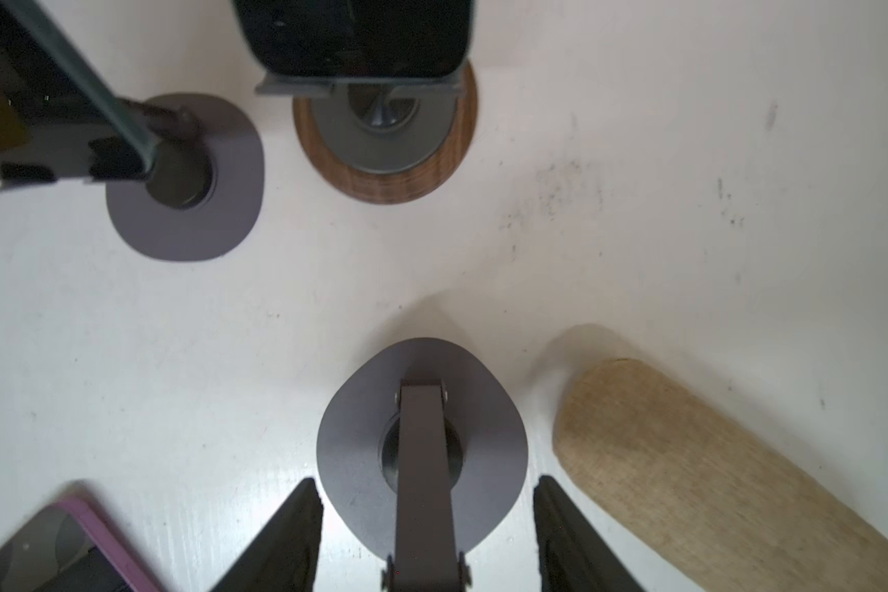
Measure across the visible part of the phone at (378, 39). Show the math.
True size ~ 7.0 cm
Edges: (246, 39), (469, 39)
Size in pixels = 469 - 246 = 223 px
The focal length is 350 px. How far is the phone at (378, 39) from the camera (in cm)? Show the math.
Distance from the camera = focal length * true size / size in pixels = 350 * 7.0 / 223 = 11.0 cm
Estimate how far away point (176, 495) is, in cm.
17.5
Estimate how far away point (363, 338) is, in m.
0.176
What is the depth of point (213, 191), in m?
0.179
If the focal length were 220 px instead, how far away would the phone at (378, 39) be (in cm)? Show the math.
Distance from the camera = focal length * true size / size in pixels = 220 * 7.0 / 223 = 6.9 cm
